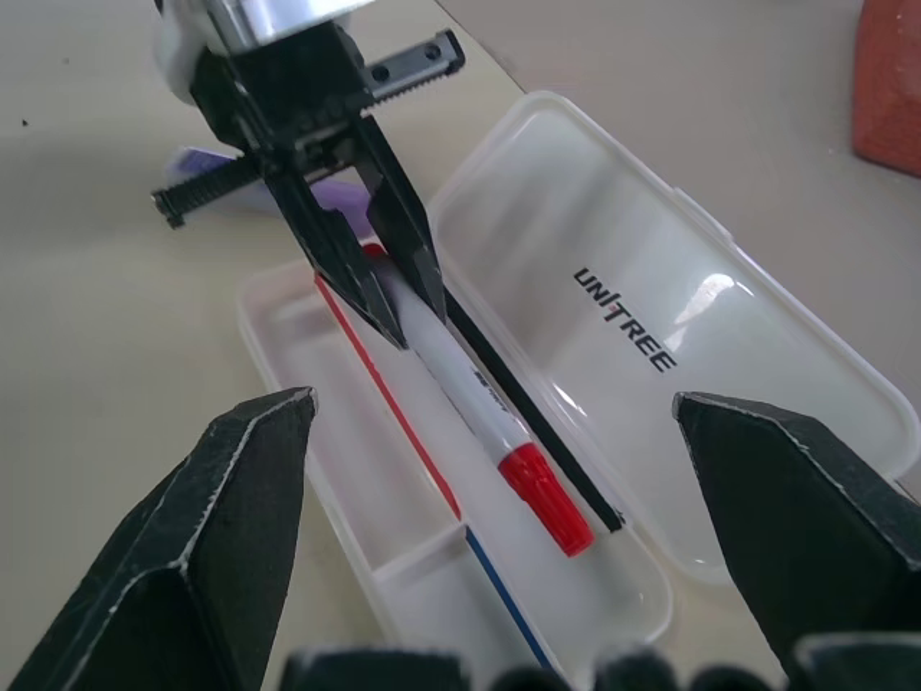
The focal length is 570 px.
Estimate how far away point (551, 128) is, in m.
0.242
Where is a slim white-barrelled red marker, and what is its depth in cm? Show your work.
Position in the image: (487, 416)
Edge pixels: (366, 246), (584, 549)
Span in pixels = sqrt((584 - 366)^2 + (549 - 246)^2) = 373 px
Physical span: about 12.9 cm
Distance = focal length * physical span / span in pixels = 570 * 12.9 / 373 = 19.7 cm
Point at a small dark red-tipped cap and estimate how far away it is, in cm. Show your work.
Position in the image: (525, 471)
Edge pixels: (513, 452), (585, 548)
Span in pixels = sqrt((585 - 513)^2 + (548 - 452)^2) = 120 px
Physical span: about 4.0 cm
Distance = focal length * physical span / span in pixels = 570 * 4.0 / 120 = 19.0 cm
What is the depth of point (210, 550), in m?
0.062
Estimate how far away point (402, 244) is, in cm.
19.5
